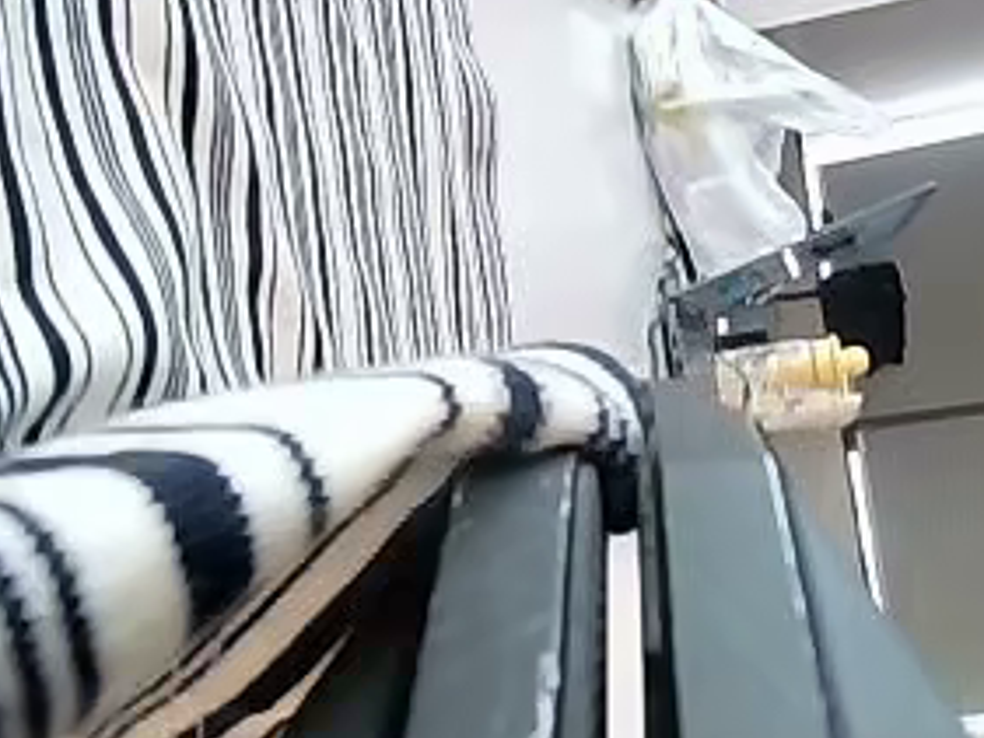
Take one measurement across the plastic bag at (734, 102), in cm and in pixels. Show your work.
Physical span: about 16.3 cm
Edges: (670, 200), (773, 46)
Span in pixels = sqrt((773 - 670)^2 + (200 - 46)^2) = 185 px
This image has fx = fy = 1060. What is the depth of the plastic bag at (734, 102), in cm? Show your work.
Distance = focal length * physical span / span in pixels = 1060 * 16.3 / 185 = 93.4 cm
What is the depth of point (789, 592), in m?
0.068
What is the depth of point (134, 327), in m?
0.179
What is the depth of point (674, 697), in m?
0.062
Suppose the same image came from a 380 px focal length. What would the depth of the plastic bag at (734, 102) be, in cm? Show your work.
Distance = focal length * physical span / span in pixels = 380 * 16.3 / 185 = 33.5 cm
